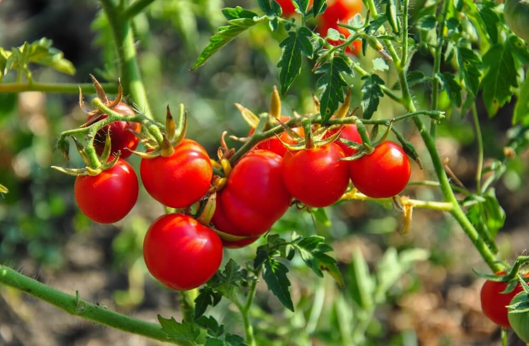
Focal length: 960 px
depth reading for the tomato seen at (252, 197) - 484 mm
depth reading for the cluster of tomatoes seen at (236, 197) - 492 mm
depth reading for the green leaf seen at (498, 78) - 533 mm
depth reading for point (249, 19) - 475 mm
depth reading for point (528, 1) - 462 mm
